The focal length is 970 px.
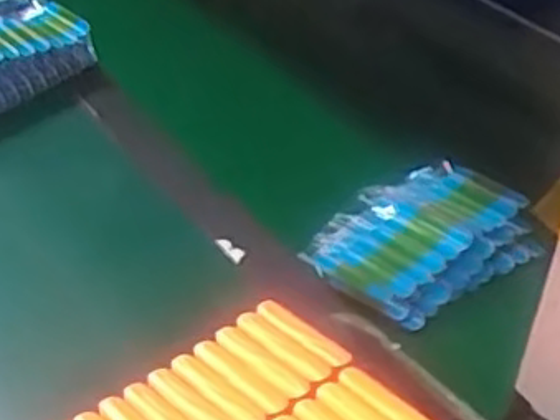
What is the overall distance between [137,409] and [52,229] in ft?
1.056

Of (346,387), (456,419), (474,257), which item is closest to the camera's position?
(346,387)

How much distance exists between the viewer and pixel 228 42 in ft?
4.073

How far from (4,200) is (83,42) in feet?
0.619

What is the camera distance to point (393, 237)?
697mm

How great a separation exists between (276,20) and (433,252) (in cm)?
61.4

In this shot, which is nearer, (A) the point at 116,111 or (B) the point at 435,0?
(A) the point at 116,111

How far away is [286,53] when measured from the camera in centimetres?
124.2

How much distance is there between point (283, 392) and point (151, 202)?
0.303m

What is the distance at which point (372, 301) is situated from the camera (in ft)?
2.163

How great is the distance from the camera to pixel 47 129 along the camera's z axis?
82.6 centimetres

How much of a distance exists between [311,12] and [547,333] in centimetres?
83.9

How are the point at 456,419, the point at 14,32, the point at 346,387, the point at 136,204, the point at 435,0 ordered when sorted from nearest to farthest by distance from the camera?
the point at 346,387 → the point at 456,419 → the point at 136,204 → the point at 14,32 → the point at 435,0

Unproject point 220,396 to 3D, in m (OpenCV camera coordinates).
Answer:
(-0.030, 0.094, 0.488)

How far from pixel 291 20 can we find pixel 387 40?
4.72 inches

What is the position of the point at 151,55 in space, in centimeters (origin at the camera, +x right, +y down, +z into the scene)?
(-16.4, -19.6, 124.5)

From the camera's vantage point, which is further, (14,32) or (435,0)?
(435,0)

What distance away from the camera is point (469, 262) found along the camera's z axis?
0.689 m

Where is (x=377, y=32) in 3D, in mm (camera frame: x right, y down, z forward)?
(117, -215, 1220)

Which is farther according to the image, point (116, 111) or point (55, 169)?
point (116, 111)

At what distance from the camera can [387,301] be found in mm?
656

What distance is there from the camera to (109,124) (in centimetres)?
88.1

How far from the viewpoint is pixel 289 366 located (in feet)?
1.653
